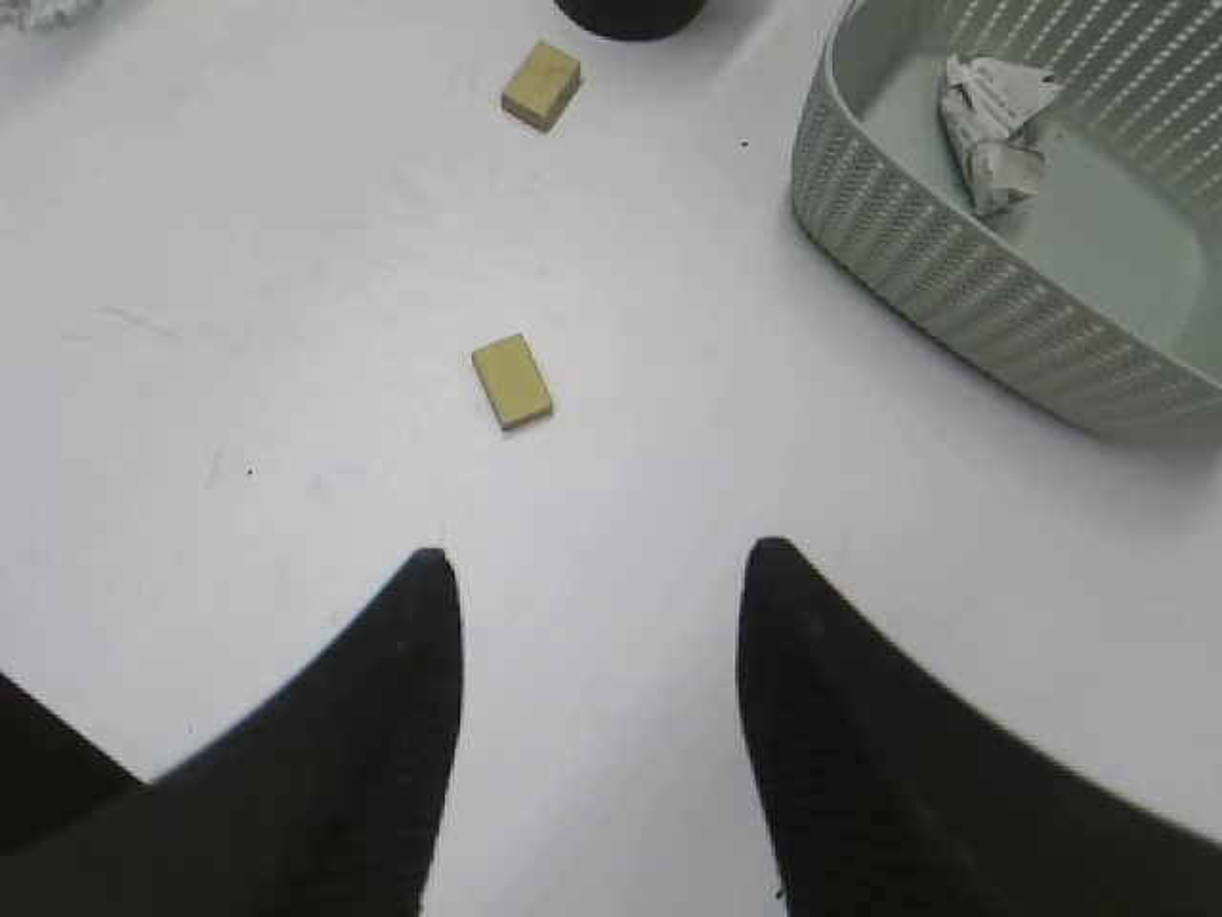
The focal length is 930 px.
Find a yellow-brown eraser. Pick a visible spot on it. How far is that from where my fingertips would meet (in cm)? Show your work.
Where the fingertips would meet: at (607, 620), depth ≈ 12.1 cm
Yellow-brown eraser: at (537, 96), depth ≈ 38.4 cm
Forward = object depth - fingertip depth = 38.4 - 12.1 = 26.3 cm
Right of the fingertips ≈ -3.1 cm
Down from the fingertips ≈ -15.9 cm
Straight-line distance = √(forward² + right² + down²) = √(26.3² + (-3.1)² + (-15.9)²) = 30.9 cm
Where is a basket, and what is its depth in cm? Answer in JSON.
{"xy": [1138, 157], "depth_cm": 40.8}
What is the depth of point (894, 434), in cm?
37.3
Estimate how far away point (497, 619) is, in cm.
33.6
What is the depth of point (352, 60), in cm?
39.0
